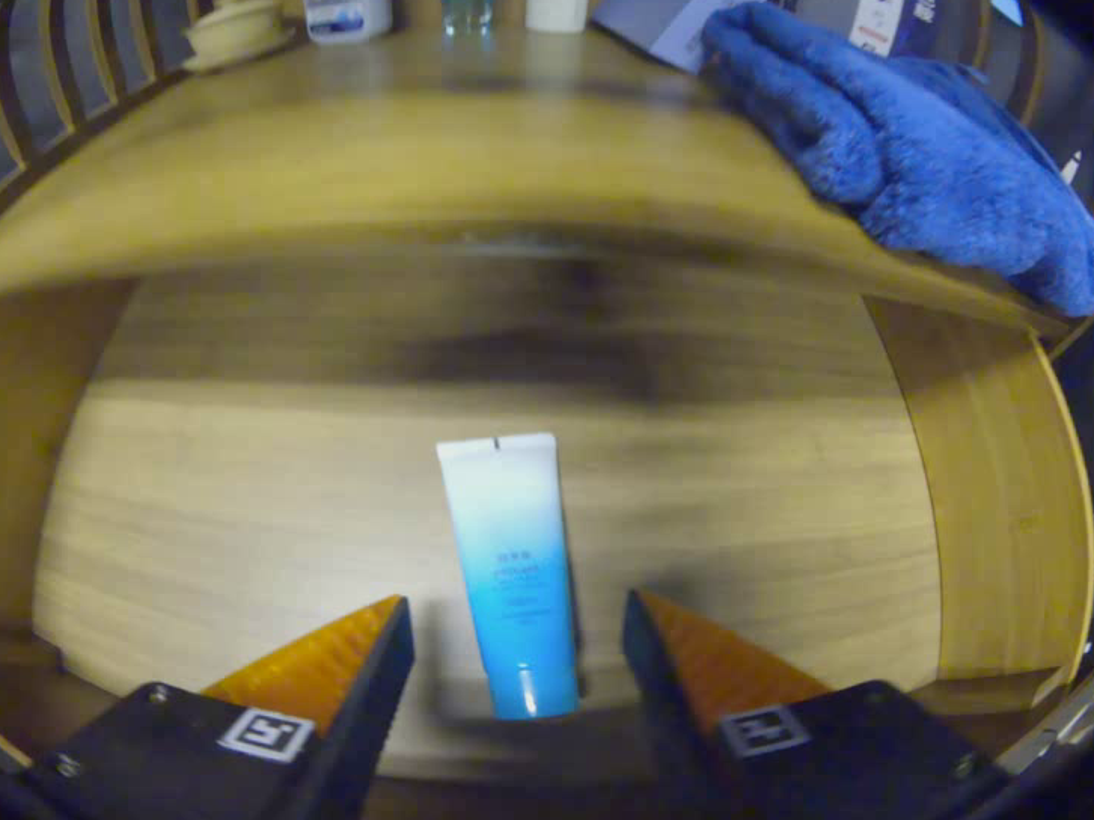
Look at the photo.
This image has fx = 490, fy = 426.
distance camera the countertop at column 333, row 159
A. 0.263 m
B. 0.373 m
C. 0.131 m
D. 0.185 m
C
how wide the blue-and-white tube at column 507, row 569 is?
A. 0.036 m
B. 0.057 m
A
